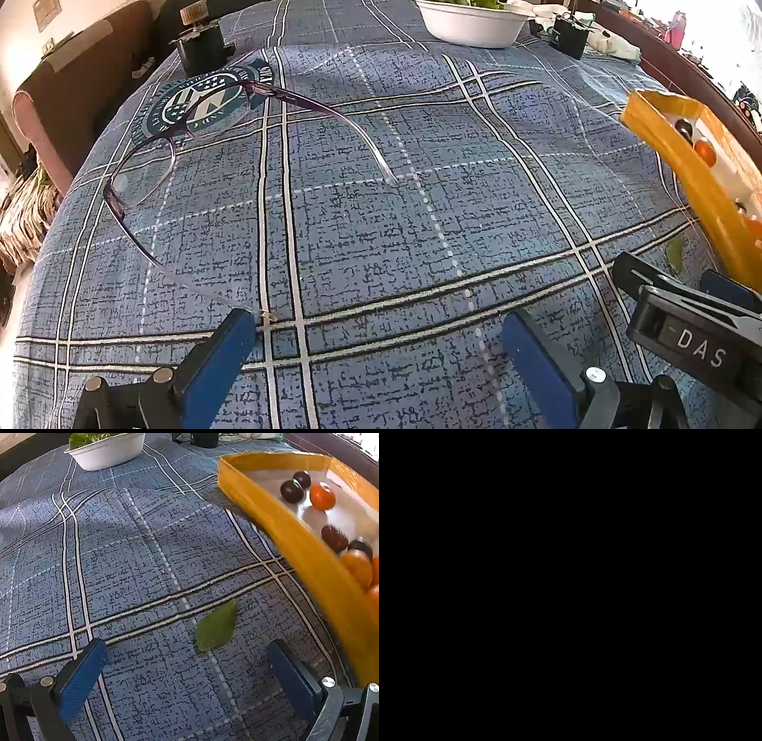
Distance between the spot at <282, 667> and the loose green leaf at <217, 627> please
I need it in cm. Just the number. 4.9
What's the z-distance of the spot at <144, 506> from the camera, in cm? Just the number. 16.1
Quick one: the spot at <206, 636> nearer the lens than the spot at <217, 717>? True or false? false
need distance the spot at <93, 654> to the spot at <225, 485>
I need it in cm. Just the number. 19.3
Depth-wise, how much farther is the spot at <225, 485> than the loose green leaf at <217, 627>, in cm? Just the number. 6.2
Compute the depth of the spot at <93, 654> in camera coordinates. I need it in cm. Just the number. 8.9
